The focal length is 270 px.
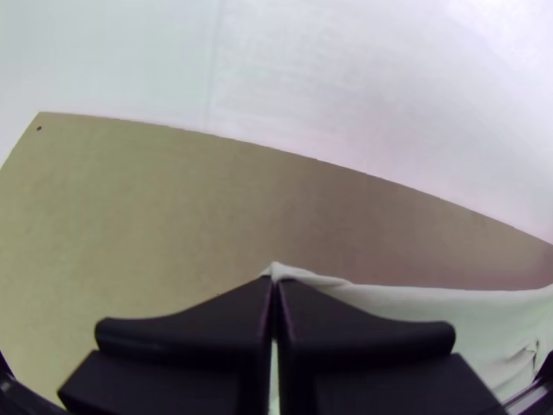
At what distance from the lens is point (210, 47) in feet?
0.61

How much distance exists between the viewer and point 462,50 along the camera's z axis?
0.16 m

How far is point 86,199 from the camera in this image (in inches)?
6.93

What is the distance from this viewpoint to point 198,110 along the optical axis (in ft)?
0.79

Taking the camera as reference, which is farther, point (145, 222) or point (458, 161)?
point (458, 161)

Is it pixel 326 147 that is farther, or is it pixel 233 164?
pixel 326 147

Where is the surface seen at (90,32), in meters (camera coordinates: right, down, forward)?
(-0.169, -0.160, 0.155)

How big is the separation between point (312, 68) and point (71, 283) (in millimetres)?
254

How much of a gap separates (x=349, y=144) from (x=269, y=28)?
0.478ft

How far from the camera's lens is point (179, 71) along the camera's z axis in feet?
0.67

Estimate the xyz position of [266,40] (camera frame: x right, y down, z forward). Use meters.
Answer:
(-0.008, -0.133, 0.181)

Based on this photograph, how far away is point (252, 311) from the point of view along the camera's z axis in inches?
2.42

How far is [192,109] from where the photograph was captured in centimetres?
24.0

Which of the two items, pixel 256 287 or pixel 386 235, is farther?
pixel 386 235

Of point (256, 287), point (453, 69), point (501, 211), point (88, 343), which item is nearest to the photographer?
point (256, 287)

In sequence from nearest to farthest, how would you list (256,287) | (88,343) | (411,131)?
1. (256,287)
2. (88,343)
3. (411,131)

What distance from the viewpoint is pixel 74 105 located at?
0.716 ft

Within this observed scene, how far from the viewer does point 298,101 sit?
230 mm

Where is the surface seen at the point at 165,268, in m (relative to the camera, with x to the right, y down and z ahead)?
(-0.077, 0.043, 0.171)

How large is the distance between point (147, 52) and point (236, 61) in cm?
8.3

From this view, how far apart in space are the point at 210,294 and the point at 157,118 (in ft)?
0.60

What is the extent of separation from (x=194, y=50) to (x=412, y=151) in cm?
24.5

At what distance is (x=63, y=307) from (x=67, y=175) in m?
0.12
